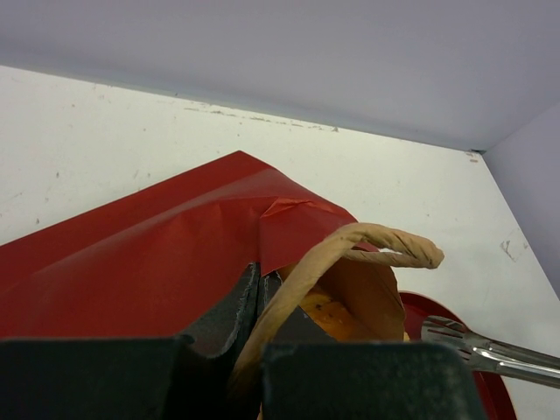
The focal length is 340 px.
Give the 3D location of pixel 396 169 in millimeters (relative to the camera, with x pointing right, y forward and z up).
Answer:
(221, 678, 86)

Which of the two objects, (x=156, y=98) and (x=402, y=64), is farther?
(x=402, y=64)

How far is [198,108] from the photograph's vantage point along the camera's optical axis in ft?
1.773

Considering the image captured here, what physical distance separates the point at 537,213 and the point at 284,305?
0.911 m

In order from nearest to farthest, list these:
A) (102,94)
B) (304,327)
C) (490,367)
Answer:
1. (304,327)
2. (490,367)
3. (102,94)

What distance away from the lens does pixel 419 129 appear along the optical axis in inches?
30.30

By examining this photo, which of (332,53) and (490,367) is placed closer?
(490,367)

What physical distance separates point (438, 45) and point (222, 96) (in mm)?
378

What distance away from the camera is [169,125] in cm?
49.9

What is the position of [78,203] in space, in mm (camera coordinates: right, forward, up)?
(-240, 392, 11)

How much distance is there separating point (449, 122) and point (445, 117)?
2.6 centimetres

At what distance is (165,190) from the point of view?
0.426 meters

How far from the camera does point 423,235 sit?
0.612 metres

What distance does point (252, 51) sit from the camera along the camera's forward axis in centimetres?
52.4

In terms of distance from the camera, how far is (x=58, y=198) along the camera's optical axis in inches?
15.18

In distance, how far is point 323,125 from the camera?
2.130 ft

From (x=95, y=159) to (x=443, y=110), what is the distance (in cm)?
66.9

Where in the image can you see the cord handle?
(386, 242)
